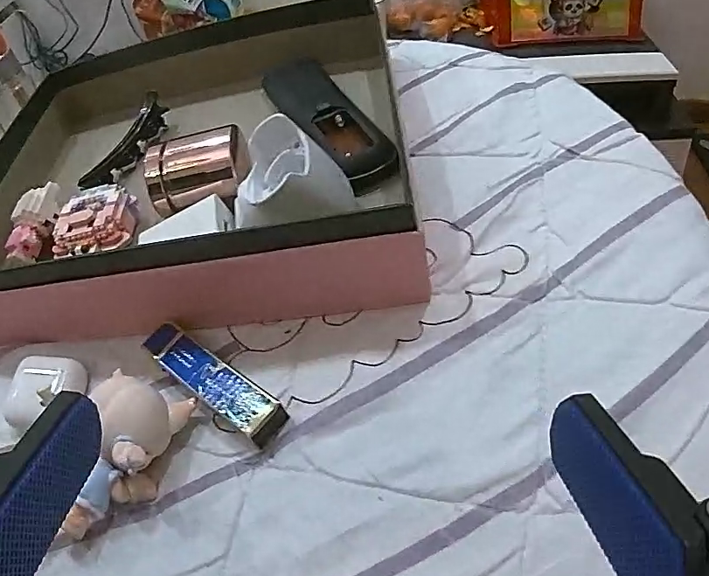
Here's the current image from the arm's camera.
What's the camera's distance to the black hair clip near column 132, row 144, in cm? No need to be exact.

34 cm

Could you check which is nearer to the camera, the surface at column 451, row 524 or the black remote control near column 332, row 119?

the surface at column 451, row 524

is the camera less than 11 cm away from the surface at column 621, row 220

nope

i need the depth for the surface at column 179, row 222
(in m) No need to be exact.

0.26 m

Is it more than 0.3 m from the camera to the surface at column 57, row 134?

yep

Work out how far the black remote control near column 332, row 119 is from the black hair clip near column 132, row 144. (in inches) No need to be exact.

6 in

